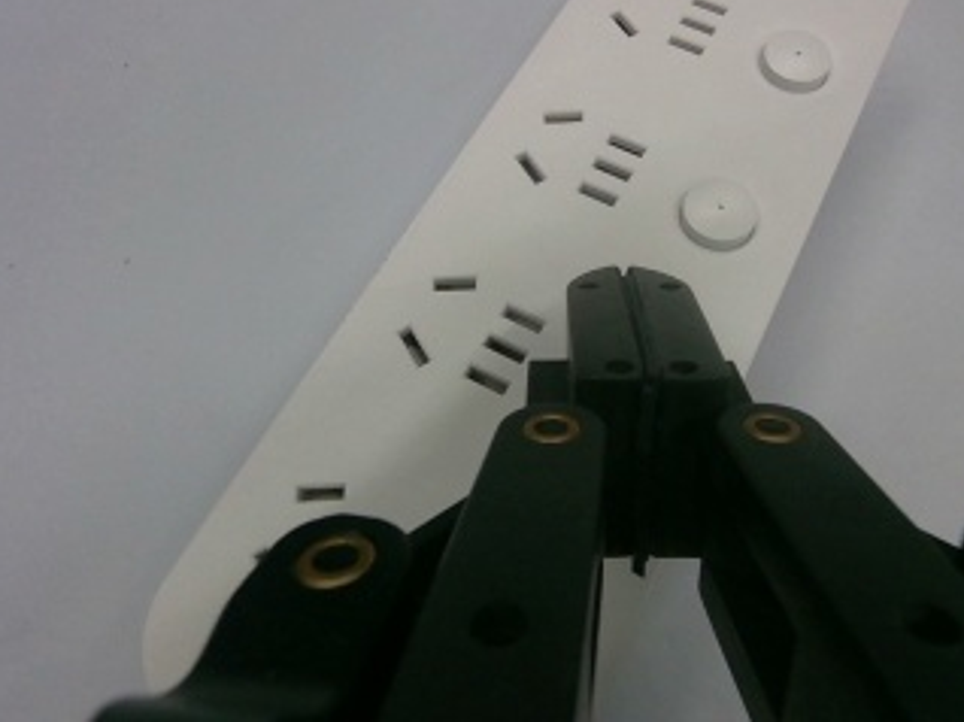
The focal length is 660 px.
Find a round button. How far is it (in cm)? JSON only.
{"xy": [795, 53], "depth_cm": 13.6}
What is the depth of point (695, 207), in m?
0.122
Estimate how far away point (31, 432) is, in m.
0.141
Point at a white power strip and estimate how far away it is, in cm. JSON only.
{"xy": [647, 159], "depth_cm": 12.9}
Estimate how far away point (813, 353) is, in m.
0.148
